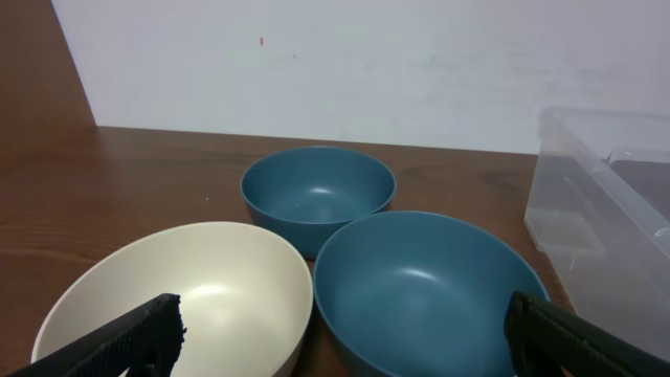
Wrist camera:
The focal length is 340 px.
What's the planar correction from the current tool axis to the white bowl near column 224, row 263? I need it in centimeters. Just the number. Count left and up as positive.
10.0, -11.9
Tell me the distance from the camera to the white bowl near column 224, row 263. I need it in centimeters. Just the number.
30.1
